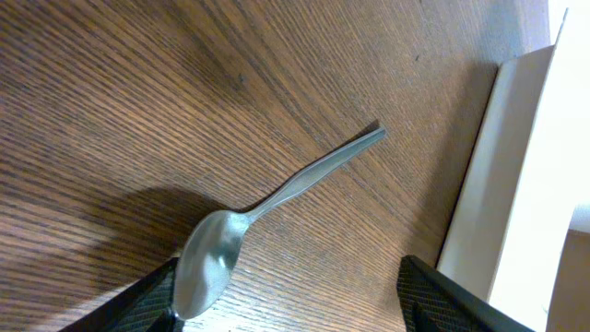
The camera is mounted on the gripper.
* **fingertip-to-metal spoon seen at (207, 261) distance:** 1 inch
